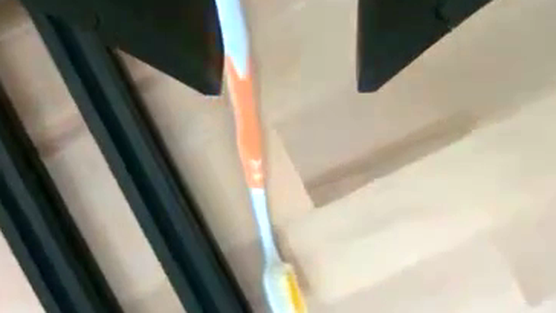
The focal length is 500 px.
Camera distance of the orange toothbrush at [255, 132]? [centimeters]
23.0

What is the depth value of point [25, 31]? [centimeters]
23.8

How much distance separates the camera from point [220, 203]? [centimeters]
23.5

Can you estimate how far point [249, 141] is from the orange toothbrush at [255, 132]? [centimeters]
0.5

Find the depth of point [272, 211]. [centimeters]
23.3

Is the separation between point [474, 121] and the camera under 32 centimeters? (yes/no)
yes

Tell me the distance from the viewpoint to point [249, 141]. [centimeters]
23.0

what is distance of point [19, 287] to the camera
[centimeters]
24.8

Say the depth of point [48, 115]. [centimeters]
24.0

